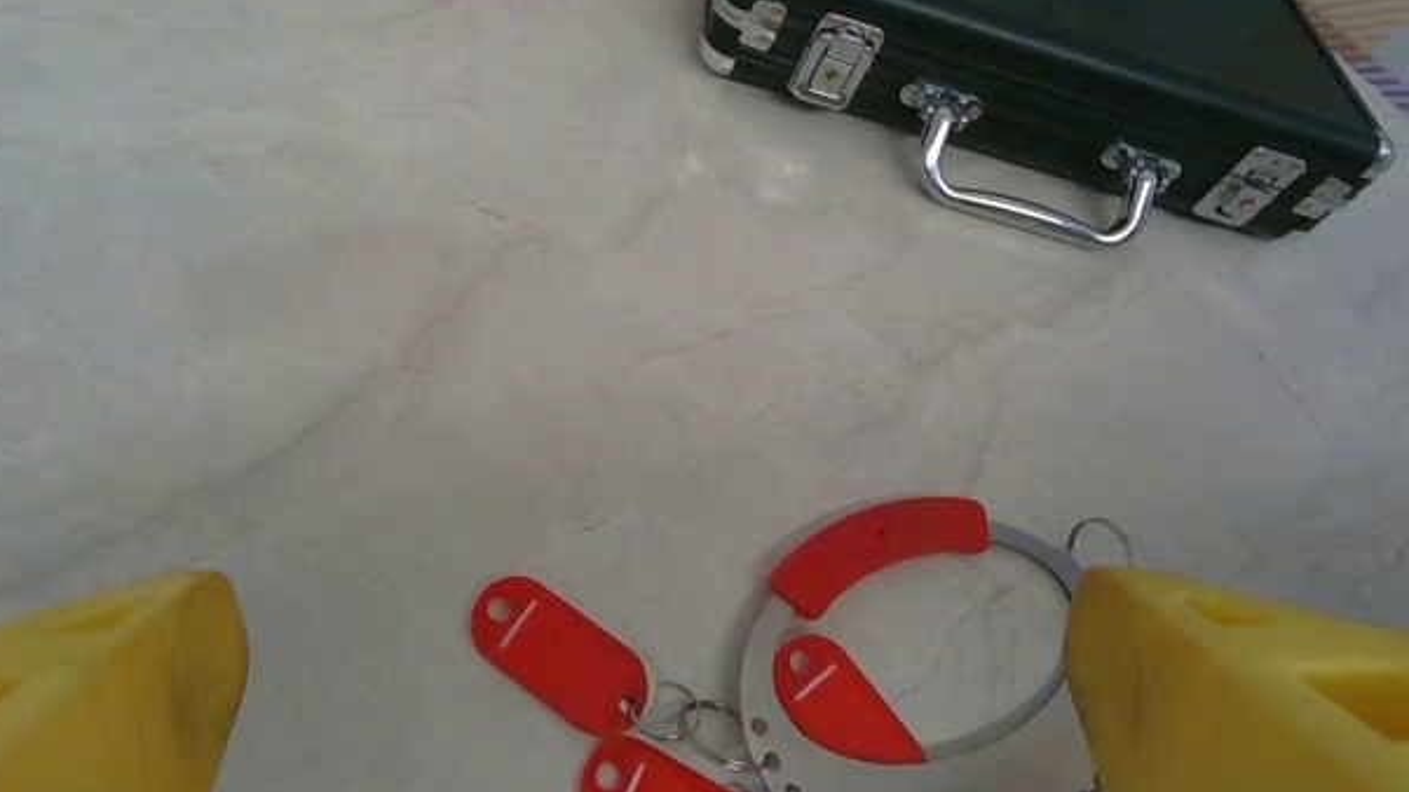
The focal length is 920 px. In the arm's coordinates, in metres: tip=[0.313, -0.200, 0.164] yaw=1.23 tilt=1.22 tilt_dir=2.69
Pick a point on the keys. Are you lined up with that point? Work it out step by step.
Keys: pixel (559, 652)
Where the gripper would land if it went straight down: below the picture
Gap right in the picture ≈ 0.018 m
Gap up in the picture ≈ 0.049 m
Picture right, in the arm's axes = (cos(yaw), sin(yaw)) = (cos(1.23), sin(1.23)) = (0.334, 0.942)
Picture up, in the arm's axes = (-sin(yaw), cos(yaw)) = (-0.942, 0.334)
Move = gap right × picture right + gap up × picture up = 0.018 × (0.334, 0.942) + 0.049 × (-0.942, 0.334) = (-0.040, 0.033) m
Goal = tip + move = (0.313, -0.200) + (-0.040, 0.033) = (0.273, -0.167) m
Length of the move = √((-0.040)² + 0.033²) = 0.052 m
Lined up (within 0.02 m)? 0.052 ≥ 0.02, so no
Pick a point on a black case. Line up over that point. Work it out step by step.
Black case: pixel (1035, 15)
Where the gripper would land if it went straight down: below the picture
Gap right in the picture ≈ 0.185 m
Gap up in the picture ≈ 0.294 m
Picture right, in the arm's axes = (cos(yaw), sin(yaw)) = (cos(1.23), sin(1.23)) = (0.334, 0.942)
Picture up, in the arm's axes = (-sin(yaw), cos(yaw)) = (-0.942, 0.334)
Move = gap right × picture right + gap up × picture up = 0.185 × (0.334, 0.942) + 0.294 × (-0.942, 0.334) = (-0.215, 0.272) m
Goal = tip + move = (0.313, -0.200) + (-0.215, 0.272) = (0.098, 0.072) m
Length of the move = √((-0.215)² + 0.272²) = 0.347 m
Already lined up (within 0.02 m)? 0.347 ≥ 0.02, so no
